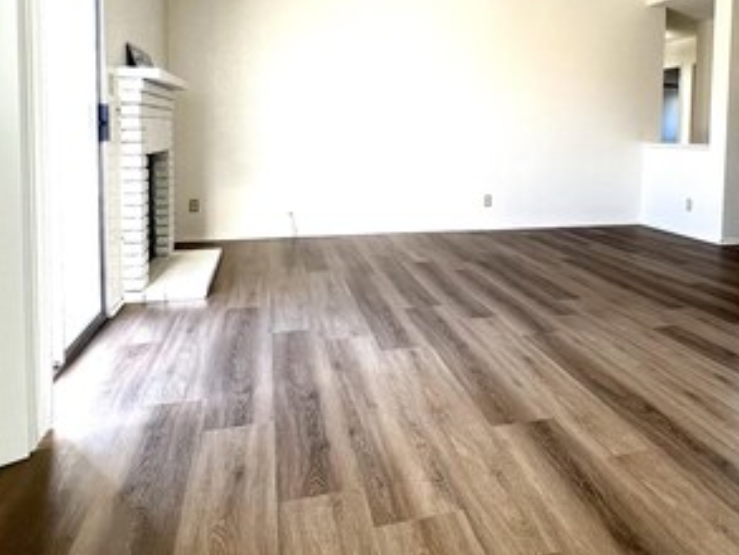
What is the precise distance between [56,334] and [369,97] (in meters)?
3.55

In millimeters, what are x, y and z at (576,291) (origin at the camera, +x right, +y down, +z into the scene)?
(1241, 78, 3502)

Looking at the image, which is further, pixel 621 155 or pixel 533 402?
pixel 621 155

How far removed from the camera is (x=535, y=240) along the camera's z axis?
16.8 feet

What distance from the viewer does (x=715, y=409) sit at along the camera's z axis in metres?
1.99

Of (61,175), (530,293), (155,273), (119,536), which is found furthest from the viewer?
(155,273)

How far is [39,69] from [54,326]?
0.86 m

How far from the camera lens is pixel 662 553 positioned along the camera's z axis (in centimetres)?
139

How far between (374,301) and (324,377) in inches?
41.7

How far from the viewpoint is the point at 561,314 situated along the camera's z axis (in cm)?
311

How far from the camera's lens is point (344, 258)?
15.6 feet

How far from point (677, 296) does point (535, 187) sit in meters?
2.52

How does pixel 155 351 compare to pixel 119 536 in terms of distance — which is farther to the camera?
pixel 155 351

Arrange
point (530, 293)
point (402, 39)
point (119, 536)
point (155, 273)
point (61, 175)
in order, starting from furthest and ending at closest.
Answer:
point (402, 39) > point (155, 273) > point (530, 293) > point (61, 175) > point (119, 536)

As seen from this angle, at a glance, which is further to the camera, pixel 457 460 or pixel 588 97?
pixel 588 97

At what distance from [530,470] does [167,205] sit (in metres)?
3.86

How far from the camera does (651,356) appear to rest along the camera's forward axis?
2.47 metres

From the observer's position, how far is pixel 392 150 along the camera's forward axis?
555 cm

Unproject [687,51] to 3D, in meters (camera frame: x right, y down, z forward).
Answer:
(4.37, -3.08, 7.34)

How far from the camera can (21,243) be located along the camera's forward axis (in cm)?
201

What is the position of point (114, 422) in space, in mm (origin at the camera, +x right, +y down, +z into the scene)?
(-759, 428, 2337)

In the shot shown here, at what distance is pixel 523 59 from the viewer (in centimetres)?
533

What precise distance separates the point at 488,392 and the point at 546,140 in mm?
3857
